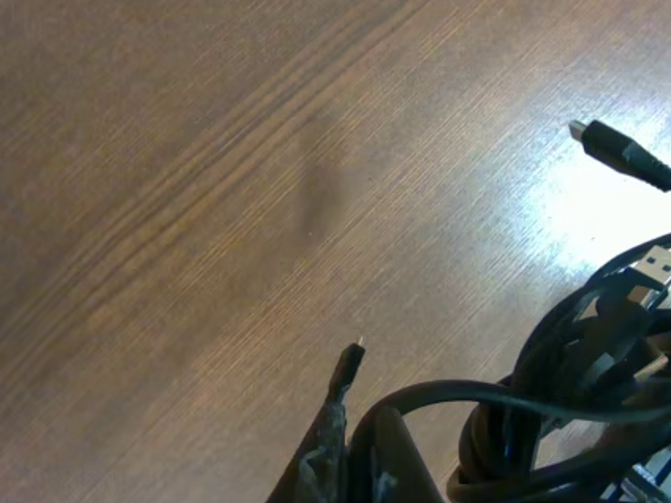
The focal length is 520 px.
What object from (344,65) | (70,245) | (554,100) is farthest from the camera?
(554,100)

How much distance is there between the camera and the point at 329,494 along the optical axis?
0.063 meters

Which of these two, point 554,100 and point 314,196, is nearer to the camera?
point 314,196

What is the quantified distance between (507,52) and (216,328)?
0.272m

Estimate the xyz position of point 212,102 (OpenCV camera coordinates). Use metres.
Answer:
(-0.076, -0.093, 0.326)

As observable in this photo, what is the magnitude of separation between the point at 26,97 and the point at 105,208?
78mm

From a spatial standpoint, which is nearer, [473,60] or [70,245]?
[70,245]

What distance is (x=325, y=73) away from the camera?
0.335 meters

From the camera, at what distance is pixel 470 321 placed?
351mm

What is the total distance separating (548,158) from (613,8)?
12.6 centimetres

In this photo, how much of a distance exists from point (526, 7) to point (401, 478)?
1.232 ft

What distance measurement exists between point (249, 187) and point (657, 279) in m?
0.242

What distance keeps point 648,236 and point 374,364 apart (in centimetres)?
22.8

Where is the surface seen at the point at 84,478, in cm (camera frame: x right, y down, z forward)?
(-15.0, 13.7, 31.7)

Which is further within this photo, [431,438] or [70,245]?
[431,438]

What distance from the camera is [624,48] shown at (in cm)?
36.6

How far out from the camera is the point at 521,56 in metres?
0.354

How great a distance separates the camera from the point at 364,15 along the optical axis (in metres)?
0.339

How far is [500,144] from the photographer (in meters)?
0.353

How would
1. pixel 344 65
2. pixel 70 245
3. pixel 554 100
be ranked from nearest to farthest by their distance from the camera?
1. pixel 70 245
2. pixel 344 65
3. pixel 554 100

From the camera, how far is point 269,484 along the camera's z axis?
333 millimetres

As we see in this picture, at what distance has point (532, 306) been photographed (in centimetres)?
35.8

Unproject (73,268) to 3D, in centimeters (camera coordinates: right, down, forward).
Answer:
(-15.6, 1.0, 31.6)
